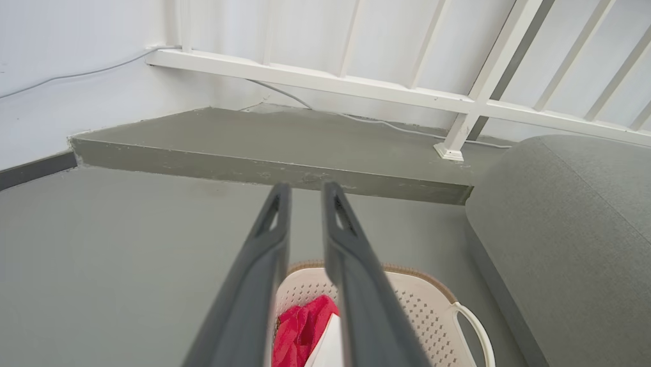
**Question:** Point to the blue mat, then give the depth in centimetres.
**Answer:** not in the image

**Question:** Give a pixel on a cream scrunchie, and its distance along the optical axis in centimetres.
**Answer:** no cream scrunchie in this image

